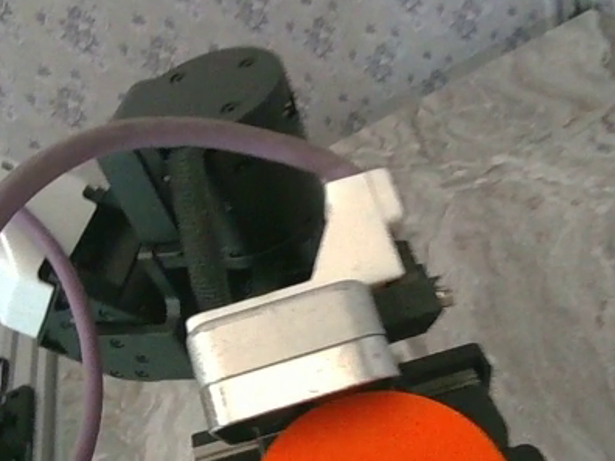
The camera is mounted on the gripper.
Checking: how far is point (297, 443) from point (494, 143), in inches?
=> 21.8 inches or so.
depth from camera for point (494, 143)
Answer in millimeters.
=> The camera is 621 millimeters from point (494, 143).
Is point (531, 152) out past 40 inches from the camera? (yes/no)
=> No
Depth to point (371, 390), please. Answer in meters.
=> 0.129 meters from the camera.
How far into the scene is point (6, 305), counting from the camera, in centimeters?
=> 25.1 centimeters, roughly.
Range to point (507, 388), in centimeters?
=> I'd estimate 42.2 centimeters.
